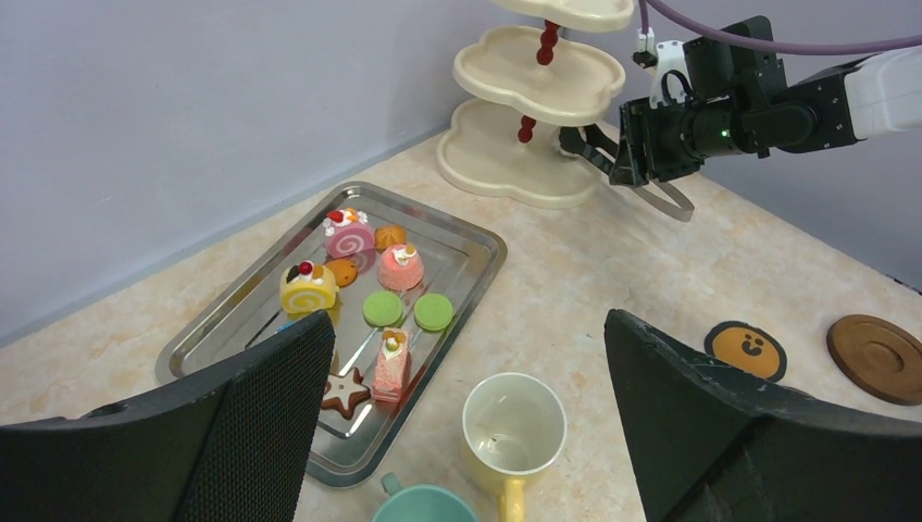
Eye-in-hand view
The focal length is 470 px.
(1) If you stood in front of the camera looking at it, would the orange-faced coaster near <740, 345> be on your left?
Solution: yes
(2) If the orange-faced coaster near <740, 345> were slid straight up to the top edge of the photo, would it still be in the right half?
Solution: yes
